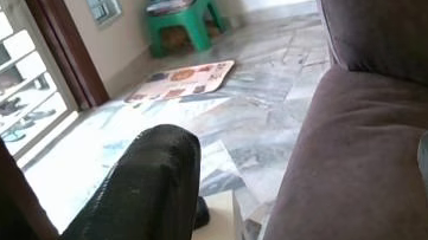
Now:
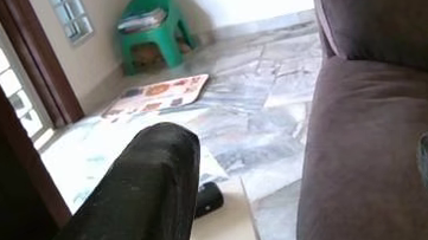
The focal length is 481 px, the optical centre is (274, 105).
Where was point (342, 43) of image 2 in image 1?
[342, 51]
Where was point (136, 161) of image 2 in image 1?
on the gripper
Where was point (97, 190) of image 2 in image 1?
on the gripper
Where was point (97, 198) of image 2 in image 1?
on the gripper
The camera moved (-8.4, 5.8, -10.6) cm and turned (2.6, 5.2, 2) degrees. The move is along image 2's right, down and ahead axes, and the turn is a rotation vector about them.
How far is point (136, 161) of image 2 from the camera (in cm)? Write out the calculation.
In image 1: it moves with the camera, so can't triangulate
Depth: about 7.8 cm
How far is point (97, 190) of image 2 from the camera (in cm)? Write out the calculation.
In image 1: it moves with the camera, so can't triangulate
Depth: about 7.2 cm
